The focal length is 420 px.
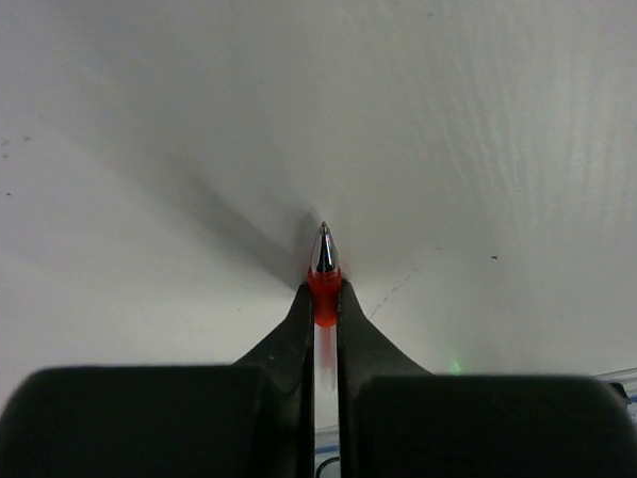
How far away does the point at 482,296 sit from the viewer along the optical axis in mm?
161

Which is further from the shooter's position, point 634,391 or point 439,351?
point 634,391

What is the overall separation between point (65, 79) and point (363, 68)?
5.9 centimetres

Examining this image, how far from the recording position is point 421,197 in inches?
4.52

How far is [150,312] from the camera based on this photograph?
0.16m

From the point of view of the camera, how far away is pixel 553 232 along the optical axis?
0.13 metres

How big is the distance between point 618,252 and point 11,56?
0.581 feet

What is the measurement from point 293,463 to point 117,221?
87 mm

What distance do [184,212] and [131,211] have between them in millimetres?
14

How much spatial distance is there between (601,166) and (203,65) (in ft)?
0.33

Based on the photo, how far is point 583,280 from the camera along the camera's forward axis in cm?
15.5

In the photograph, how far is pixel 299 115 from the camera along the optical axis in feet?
0.30

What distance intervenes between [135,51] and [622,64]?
9.8 cm

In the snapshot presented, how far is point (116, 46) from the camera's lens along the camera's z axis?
0.257 feet

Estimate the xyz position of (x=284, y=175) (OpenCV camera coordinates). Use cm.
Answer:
(-0.8, -1.6, 10.6)

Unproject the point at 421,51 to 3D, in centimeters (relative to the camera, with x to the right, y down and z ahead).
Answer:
(2.0, -3.7, 8.1)

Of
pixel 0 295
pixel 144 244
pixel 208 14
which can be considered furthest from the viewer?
pixel 0 295

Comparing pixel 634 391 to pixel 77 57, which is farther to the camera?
pixel 634 391

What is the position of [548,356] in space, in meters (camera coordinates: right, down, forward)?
(0.124, 0.064, 0.220)

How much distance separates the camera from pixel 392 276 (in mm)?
148

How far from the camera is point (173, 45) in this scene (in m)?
0.08

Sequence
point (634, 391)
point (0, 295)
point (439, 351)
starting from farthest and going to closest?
point (634, 391), point (439, 351), point (0, 295)

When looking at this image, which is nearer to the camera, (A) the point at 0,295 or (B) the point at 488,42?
(B) the point at 488,42
